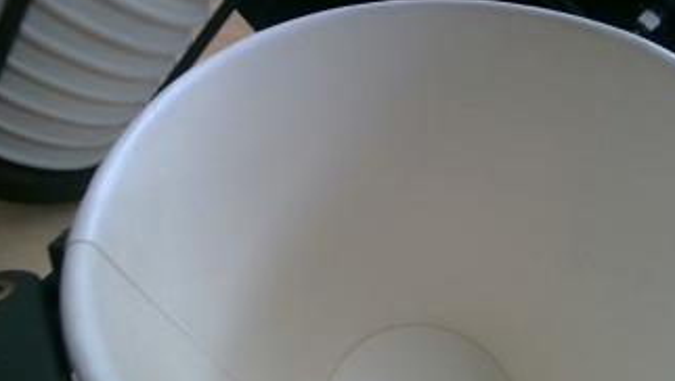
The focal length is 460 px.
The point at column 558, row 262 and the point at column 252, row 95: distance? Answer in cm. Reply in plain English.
9.0 centimetres
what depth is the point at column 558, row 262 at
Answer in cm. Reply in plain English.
12.0 centimetres, roughly.
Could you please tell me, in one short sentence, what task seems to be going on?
The gripper seems to be handling or approaching something round, pale and hollow, though the exact task isn't clear.
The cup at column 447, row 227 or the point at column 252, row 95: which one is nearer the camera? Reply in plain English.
The point at column 252, row 95.
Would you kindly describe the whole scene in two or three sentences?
The view looks down into an empty white paper cup that fills most of the photo, with a seam on its side and a round base. At the upper left there is a pale, ribbed object beside black parts. Small patches of a light, wood-coloured surface show around the edges.
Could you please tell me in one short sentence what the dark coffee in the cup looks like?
There is no coffee to be seen, as the visible inside of the cup is empty and white.
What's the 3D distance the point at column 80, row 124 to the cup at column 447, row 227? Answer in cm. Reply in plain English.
It comes to 15.9 centimetres.
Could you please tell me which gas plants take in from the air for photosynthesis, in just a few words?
Carbon dioxide.
